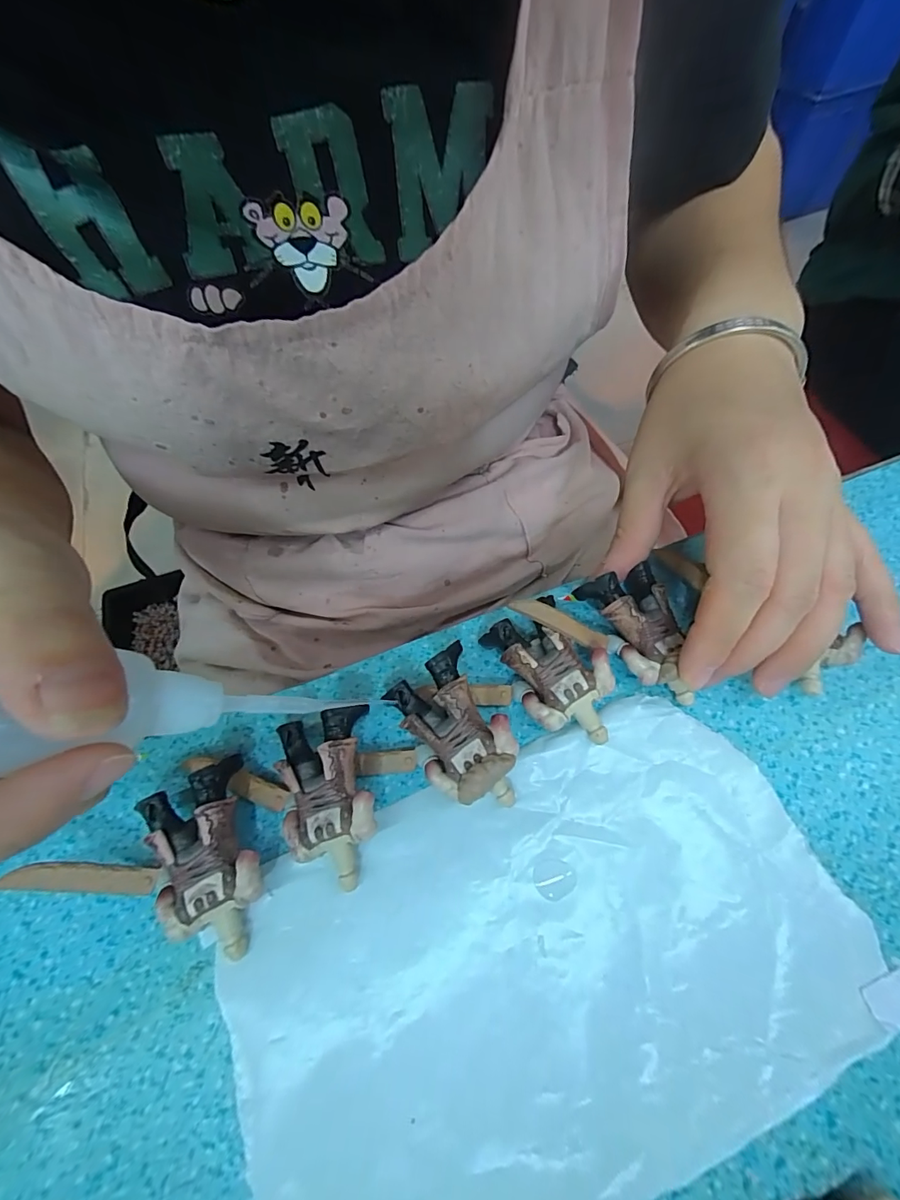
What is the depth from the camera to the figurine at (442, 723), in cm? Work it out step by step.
Edges: (430, 658), (511, 805)
Physical size across the line of sight ≈ 6.4 cm
Size in pixels = √((511 − 430)² + (805 − 658)²) = 168 px
Focal length ≈ 450 px
Depth = focal length × physical size ÷ size in pixels = 450 × 6.4 ÷ 168 = 17.1 cm
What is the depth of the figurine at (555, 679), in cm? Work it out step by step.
Edges: (489, 628), (608, 738)
Physical size across the line of sight ≈ 6.5 cm
Size in pixels = √((608 − 489)² + (738 − 628)²) = 162 px
Depth = focal length × physical size ÷ size in pixels = 450 × 6.5 ÷ 162 = 18.1 cm
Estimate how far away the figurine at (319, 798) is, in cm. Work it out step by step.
Edges: (331, 708), (343, 890)
Physical size across the line of sight ≈ 6.6 cm
Size in pixels = √((343 − 331)² + (890 − 708)²) = 182 px
Depth = focal length × physical size ÷ size in pixels = 450 × 6.6 ÷ 182 = 16.3 cm
